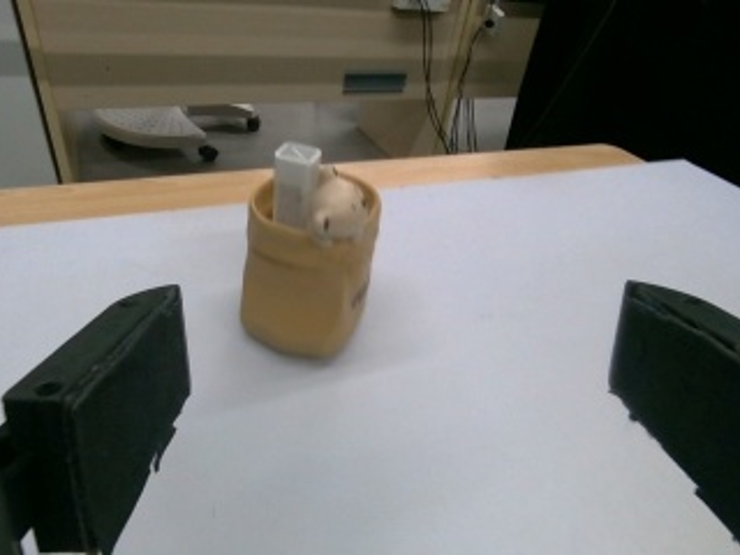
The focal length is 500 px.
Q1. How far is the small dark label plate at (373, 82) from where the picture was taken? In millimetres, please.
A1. ~1524 mm

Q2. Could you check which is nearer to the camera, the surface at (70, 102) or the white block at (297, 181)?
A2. The white block at (297, 181)

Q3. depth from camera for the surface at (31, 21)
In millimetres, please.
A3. ~1062 mm

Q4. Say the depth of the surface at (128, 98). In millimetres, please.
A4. ~1257 mm

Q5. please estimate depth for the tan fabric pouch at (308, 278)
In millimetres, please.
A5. ~247 mm

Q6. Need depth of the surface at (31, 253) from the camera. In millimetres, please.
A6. ~314 mm

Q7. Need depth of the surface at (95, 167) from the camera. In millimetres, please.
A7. ~1605 mm

